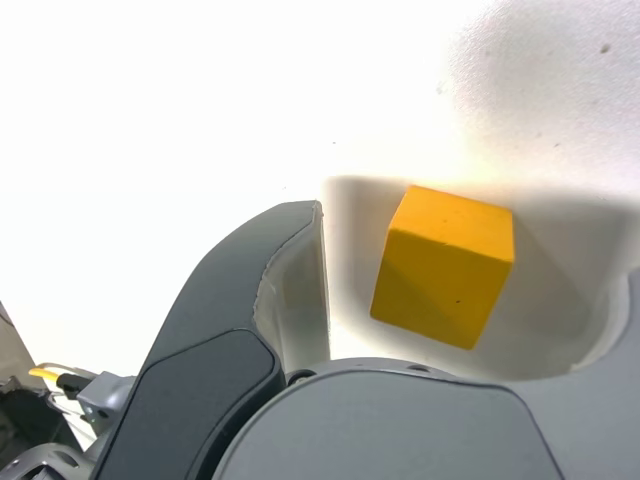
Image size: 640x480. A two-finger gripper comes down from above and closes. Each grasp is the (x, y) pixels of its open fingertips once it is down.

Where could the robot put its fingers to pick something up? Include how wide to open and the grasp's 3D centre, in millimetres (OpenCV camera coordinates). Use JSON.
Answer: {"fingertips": [[367, 227], [523, 273]], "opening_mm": 63, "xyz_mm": [50, 4, 156]}

